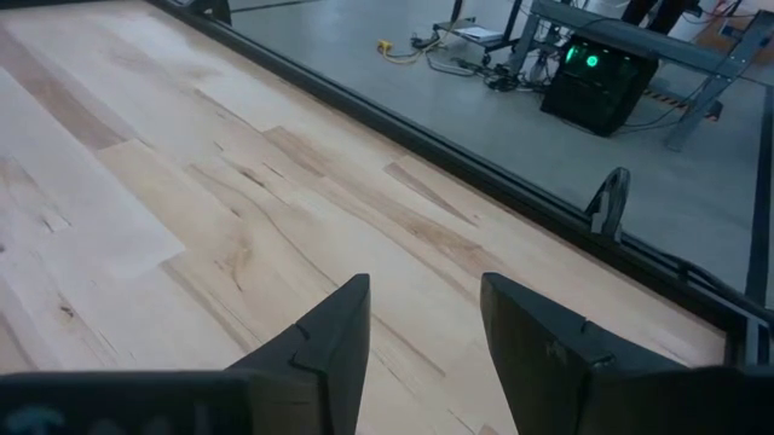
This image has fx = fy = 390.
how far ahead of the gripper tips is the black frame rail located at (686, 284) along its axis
Around 166 mm to go.
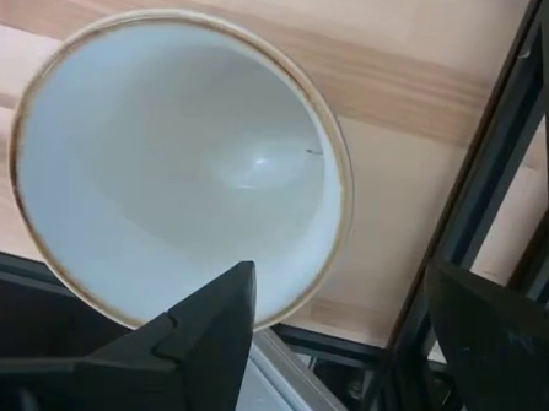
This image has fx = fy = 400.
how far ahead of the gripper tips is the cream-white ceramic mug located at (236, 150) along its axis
Around 100 mm to go.
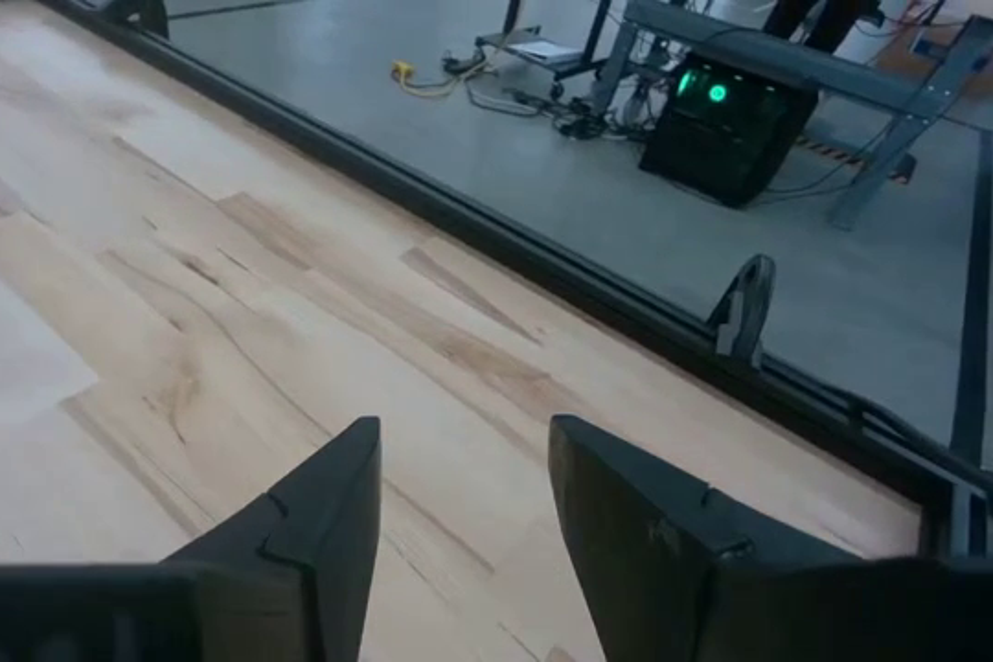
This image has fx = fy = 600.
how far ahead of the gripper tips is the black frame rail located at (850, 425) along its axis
Around 170 mm to go.
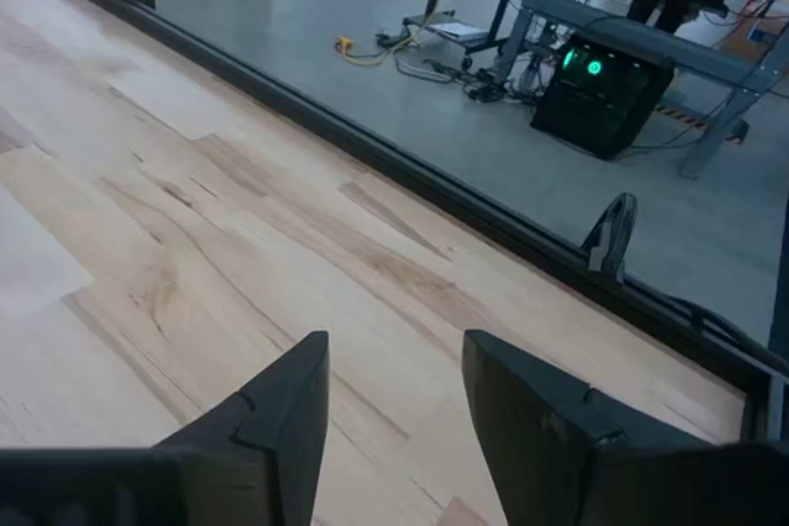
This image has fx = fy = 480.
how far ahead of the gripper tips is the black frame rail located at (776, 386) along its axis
Around 137 mm to go.
